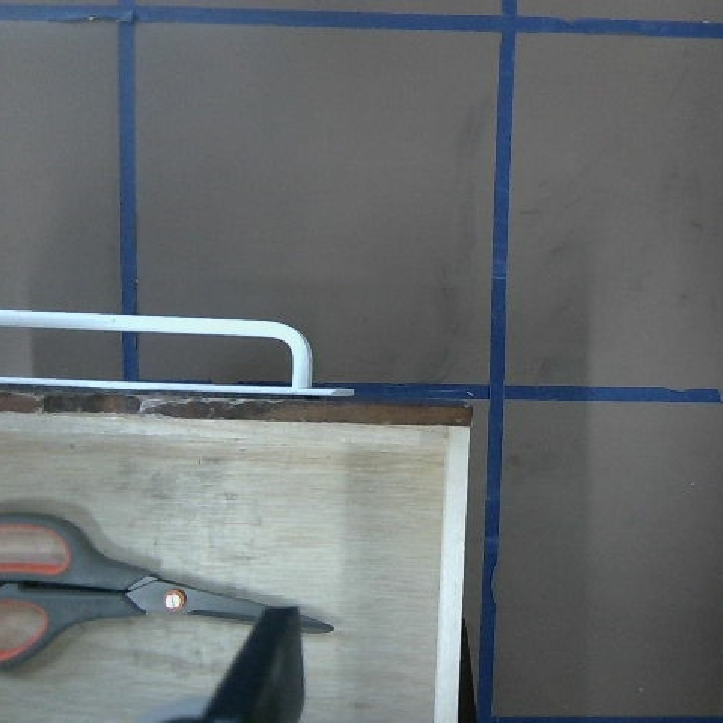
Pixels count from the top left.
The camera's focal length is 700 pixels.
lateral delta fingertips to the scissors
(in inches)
left: 8.6 inches
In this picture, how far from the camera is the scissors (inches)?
13.9 inches
